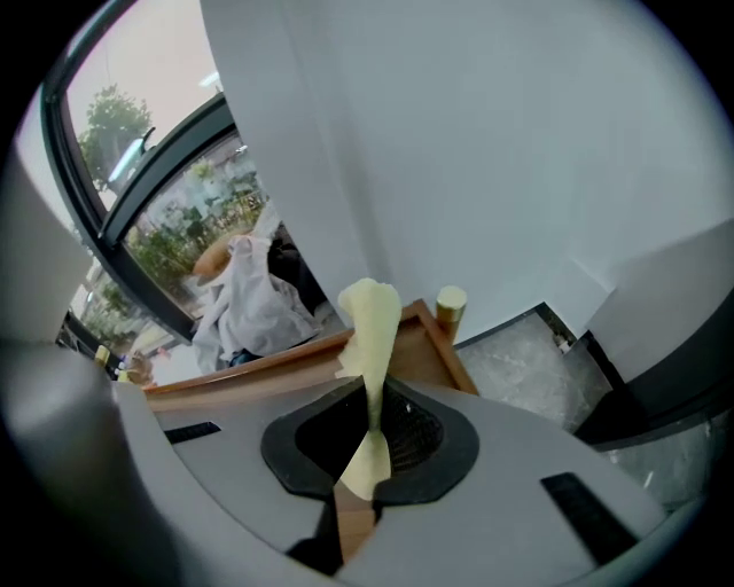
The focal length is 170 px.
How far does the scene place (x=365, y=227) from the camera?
0.907ft

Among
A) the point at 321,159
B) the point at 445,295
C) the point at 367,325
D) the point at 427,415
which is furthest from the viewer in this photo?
the point at 321,159

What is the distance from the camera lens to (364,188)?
0.234 meters

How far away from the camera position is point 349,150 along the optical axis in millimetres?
194

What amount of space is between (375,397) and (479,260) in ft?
1.425

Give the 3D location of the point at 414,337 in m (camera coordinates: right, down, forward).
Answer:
(0.038, 0.045, 0.162)

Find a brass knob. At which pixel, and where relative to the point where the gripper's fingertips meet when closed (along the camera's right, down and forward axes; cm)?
[450, 304], offset (6.5, -4.3, 1.9)

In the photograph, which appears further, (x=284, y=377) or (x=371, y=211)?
(x=371, y=211)

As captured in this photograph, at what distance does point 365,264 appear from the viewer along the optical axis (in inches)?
12.47

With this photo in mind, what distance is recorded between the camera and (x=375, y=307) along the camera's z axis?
3.80 inches

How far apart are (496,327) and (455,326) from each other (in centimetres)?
83.4

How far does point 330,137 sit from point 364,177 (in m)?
0.072

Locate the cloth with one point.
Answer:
[369, 328]

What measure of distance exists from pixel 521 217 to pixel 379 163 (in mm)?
385

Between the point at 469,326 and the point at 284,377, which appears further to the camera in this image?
the point at 469,326

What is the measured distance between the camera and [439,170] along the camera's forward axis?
239 mm

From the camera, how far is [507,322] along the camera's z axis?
0.747m

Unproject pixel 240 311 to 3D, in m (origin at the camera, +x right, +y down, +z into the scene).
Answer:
(-0.292, 0.043, 0.319)

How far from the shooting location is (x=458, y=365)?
0.123 m
